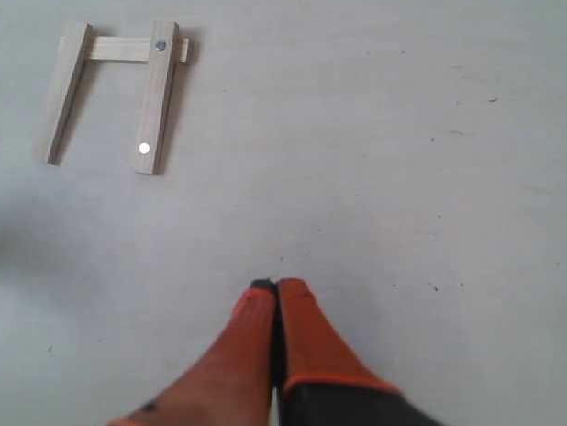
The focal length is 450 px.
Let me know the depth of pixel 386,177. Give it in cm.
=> I'd estimate 27.4 cm.
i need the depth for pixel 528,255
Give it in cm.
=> That's 24.9 cm.
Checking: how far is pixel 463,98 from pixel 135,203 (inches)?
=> I'd say 8.8 in.
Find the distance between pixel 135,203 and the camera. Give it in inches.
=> That's 12.5 in.
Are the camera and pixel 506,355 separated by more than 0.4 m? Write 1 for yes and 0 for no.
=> 0
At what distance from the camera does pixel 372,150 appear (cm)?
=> Close to 27.8 cm.
